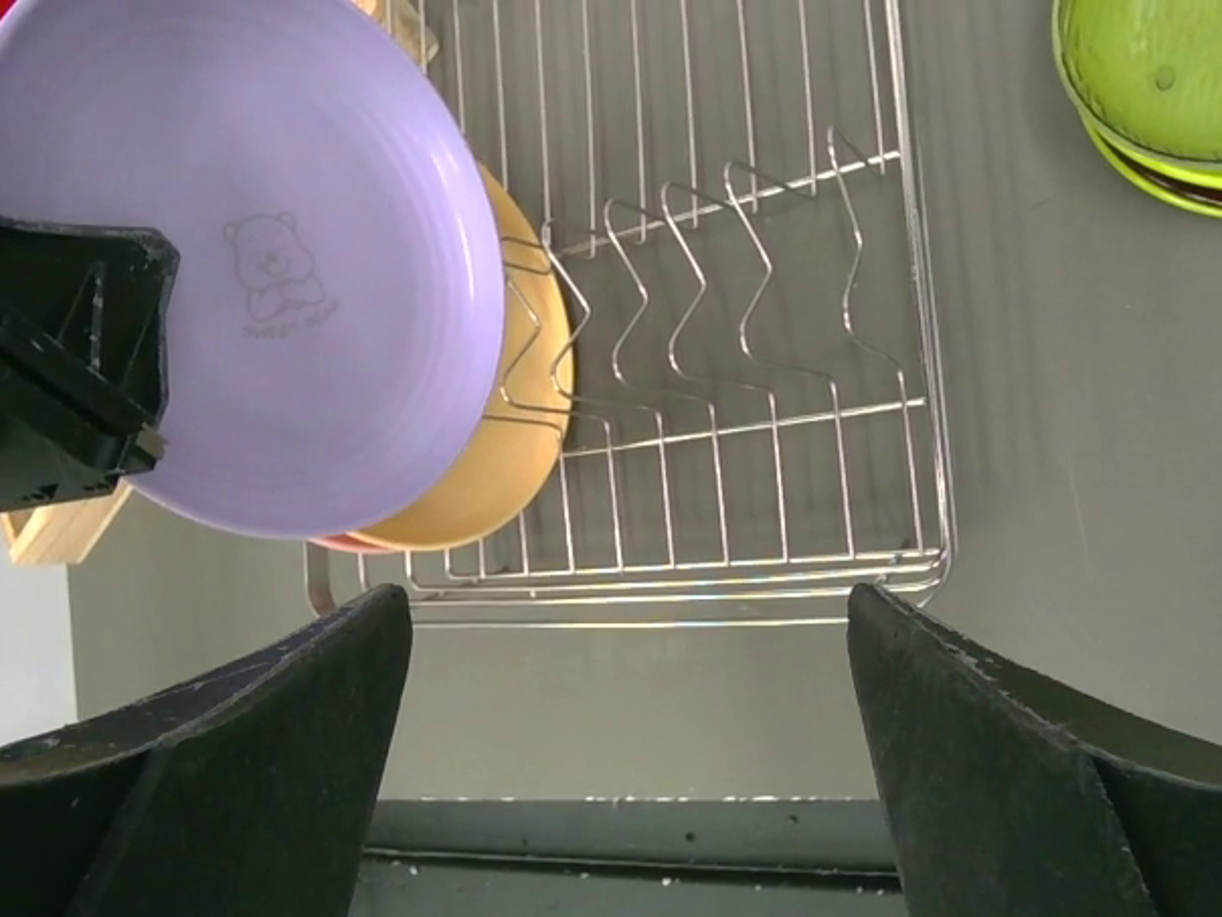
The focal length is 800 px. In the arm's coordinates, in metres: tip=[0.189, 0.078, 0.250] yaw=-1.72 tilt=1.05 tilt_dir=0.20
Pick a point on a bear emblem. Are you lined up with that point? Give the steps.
Bear emblem: pixel (257, 247)
Going straight down, the gripper lands at: (906, 575)
Error right in the picture: about -0.188 m
Error up in the picture: about 0.122 m
Picture right, in the arm's axes = (cos(yaw), sin(yaw)) = (cos(-1.72), sin(-1.72)) = (-0.149, -0.989)
Picture up, in the arm's axes = (-sin(yaw), cos(yaw)) = (0.989, -0.149)
Move = error right * picture right + error up * picture up = -0.188 * (-0.149, -0.989) + 0.122 * (0.989, -0.149) = (0.149, 0.168) m
New position = tip + move = (0.189, 0.078) + (0.149, 0.168) = (0.338, 0.246) m
Length of the move = sqrt(0.149^2 + 0.168^2) = 0.225 m
Lined up (within 0.02 m)? 0.225 >= 0.02, so no
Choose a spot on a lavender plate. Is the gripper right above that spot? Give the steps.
Lavender plate: pixel (357, 397)
Going straight down, the gripper lands at: (906, 575)
Error right in the picture: about -0.180 m
Error up in the picture: about 0.072 m
Picture right, in the arm's axes = (cos(yaw), sin(yaw)) = (cos(-1.72), sin(-1.72)) = (-0.149, -0.989)
Picture up, in the arm's axes = (-sin(yaw), cos(yaw)) = (0.989, -0.149)
Move = error right * picture right + error up * picture up = -0.180 * (-0.149, -0.989) + 0.072 * (0.989, -0.149) = (0.098, 0.167) m
New position = tip + move = (0.189, 0.078) + (0.098, 0.167) = (0.287, 0.245) m
Length of the move = sqrt(0.098^2 + 0.167^2) = 0.194 m
Lined up (within 0.02 m)? 0.194 >= 0.02, so no
